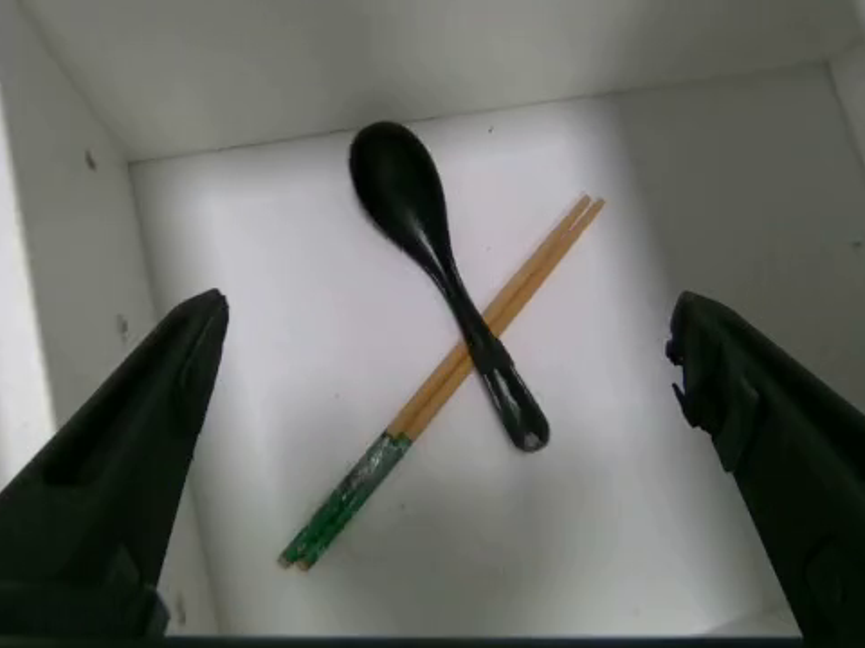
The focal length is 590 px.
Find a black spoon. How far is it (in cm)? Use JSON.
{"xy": [390, 161], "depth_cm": 27.6}
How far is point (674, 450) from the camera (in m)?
0.290
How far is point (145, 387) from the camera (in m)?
0.091
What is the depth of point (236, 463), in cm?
26.4
